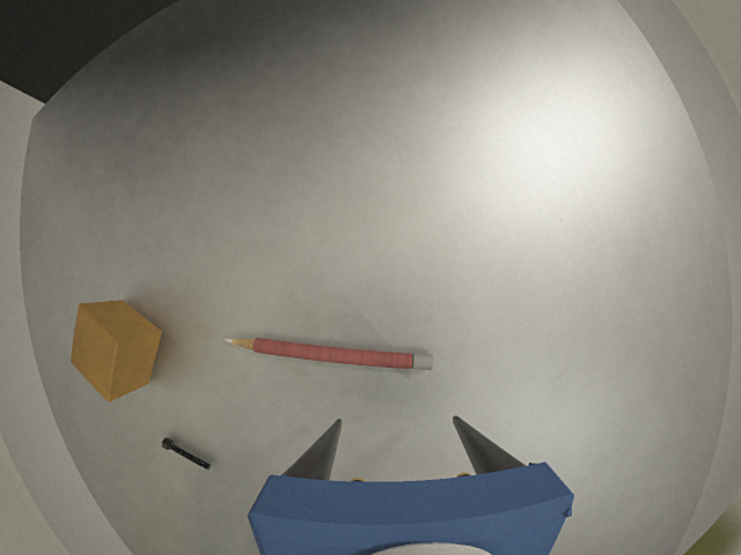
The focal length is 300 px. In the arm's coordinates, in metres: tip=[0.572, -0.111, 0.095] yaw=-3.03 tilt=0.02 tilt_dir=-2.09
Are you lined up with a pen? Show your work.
Pen: at (337, 354)
Spot straight below the gripper: (394, 401)
Error right in the picture ≈ -0.034 m
Error up in the picture ≈ 0.035 m
Picture right, in the arm's axes = (cos(yaw), sin(yaw)) = (cos(-3.03), sin(-3.03)) = (-0.994, -0.111)
Picture up, in the arm's axes = (-sin(yaw), cos(yaw)) = (0.111, -0.994)
Move = error right * picture right + error up * picture up = -0.034 * (-0.994, -0.111) + 0.035 * (0.111, -0.994) = (0.038, -0.031) m
New position = tip + move = (0.572, -0.111) + (0.038, -0.031) = (0.610, -0.142) m
Length of the move = sqrt(0.038^2 + (-0.031)^2) = 0.049 m
Lined up (within 0.02 m)? 0.049 >= 0.02, so no
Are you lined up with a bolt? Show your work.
Bolt: at (189, 456)
Spot straight below the gripper: (394, 401)
Error right in the picture ≈ -0.160 m
Error up in the picture ≈ -0.060 m
Picture right, in the arm's axes = (cos(yaw), sin(yaw)) = (cos(-3.03), sin(-3.03)) = (-0.994, -0.111)
Picture up, in the arm's axes = (-sin(yaw), cos(yaw)) = (0.111, -0.994)
Move = error right * picture right + error up * picture up = -0.160 * (-0.994, -0.111) + (-0.060) * (0.111, -0.994) = (0.152, 0.077) m
New position = tip + move = (0.572, -0.111) + (0.152, 0.077) = (0.724, -0.034) m
Length of the move = sqrt(0.152^2 + 0.077^2) = 0.170 m
Lined up (within 0.02 m)? 0.170 >= 0.02, so no
